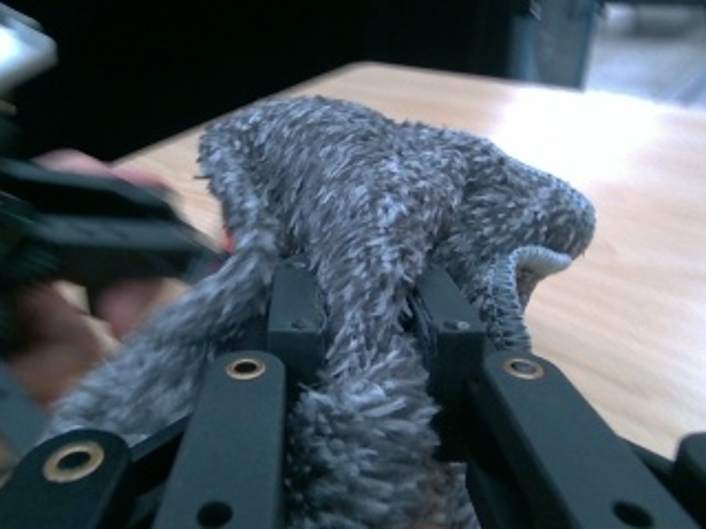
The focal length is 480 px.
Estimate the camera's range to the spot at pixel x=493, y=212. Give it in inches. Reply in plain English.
Roughly 4.2in from the viewpoint.
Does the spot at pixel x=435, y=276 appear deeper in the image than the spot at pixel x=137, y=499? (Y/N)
Y
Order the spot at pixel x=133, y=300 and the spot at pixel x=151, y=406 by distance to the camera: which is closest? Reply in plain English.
I'd say the spot at pixel x=151, y=406.
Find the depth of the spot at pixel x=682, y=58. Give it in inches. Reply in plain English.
It's roughly 92.3in from the lens.
